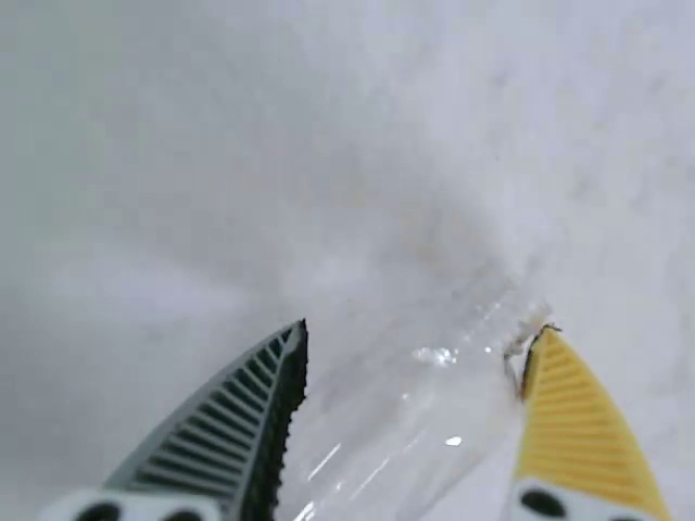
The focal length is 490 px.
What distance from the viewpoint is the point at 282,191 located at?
0.127 metres

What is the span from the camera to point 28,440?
0.479 ft

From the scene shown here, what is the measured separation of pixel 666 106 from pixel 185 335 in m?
0.140

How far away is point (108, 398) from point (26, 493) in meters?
0.045

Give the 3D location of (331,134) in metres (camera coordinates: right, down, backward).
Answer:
(-0.004, -0.032, -0.123)

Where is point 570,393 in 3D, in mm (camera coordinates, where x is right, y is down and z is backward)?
(45, 27, -100)

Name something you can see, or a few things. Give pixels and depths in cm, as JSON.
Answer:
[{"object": "bottle", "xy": [434, 424], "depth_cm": 14.6}]

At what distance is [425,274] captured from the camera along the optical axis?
0.135m

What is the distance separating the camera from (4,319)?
0.441 ft

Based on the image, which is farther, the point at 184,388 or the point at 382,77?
the point at 184,388

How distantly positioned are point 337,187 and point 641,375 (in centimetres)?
10.6

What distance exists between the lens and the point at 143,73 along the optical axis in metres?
0.117

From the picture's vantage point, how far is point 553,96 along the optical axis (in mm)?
122

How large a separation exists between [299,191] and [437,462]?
0.301ft

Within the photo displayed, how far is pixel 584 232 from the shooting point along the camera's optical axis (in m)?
0.133

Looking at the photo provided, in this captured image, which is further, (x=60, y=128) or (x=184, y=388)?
(x=184, y=388)

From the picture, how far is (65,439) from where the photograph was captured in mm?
146
